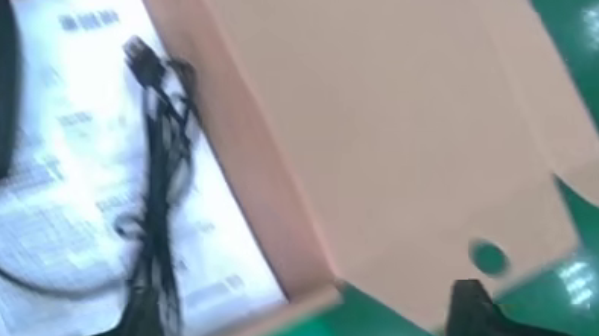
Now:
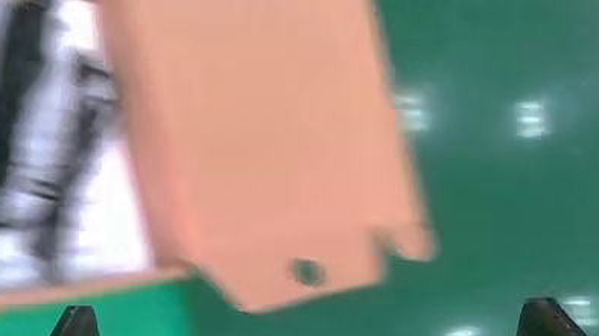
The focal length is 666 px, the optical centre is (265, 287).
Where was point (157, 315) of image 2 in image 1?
out of view
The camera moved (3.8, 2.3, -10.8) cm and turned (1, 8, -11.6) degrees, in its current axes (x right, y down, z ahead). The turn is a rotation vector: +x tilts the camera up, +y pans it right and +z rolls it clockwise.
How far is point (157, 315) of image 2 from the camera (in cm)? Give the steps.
Match in image 1: out of view, so can't triangulate
Depth ≈ 47.9 cm
